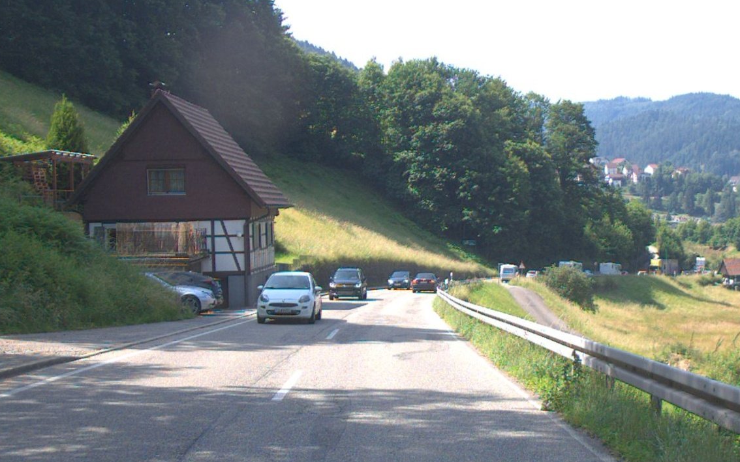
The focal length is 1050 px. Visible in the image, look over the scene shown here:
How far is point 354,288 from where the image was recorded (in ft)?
187

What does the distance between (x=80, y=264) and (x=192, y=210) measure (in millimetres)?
13339

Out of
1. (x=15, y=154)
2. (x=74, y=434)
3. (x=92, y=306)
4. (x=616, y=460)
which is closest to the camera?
(x=616, y=460)

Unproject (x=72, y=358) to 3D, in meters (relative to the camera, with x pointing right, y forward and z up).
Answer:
(-4.95, 17.73, -2.03)

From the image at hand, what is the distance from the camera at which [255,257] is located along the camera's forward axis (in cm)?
4475

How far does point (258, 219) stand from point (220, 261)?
7.61 feet

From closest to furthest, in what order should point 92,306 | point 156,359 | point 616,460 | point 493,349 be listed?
point 616,460
point 156,359
point 493,349
point 92,306

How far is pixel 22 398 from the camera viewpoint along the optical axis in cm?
1290

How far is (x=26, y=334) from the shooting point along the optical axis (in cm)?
2380

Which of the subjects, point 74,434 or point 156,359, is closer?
point 74,434

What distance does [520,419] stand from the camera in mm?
11286

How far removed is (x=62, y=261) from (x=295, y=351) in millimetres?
9874

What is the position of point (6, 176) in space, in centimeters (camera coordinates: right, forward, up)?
(-1486, 4393, 212)

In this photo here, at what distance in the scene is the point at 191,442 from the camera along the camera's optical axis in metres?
9.69

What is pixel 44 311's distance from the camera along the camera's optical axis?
25.2m

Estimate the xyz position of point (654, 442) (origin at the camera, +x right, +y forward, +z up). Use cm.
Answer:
(241, 877, -171)

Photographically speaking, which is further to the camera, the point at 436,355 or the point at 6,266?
the point at 6,266

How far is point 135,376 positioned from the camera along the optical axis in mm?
15683

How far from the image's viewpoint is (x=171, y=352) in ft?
65.5

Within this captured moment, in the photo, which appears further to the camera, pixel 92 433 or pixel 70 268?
pixel 70 268

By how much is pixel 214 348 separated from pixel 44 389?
7.49m

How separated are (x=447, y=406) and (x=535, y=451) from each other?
10.9 ft

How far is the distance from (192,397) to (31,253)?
14.6 metres
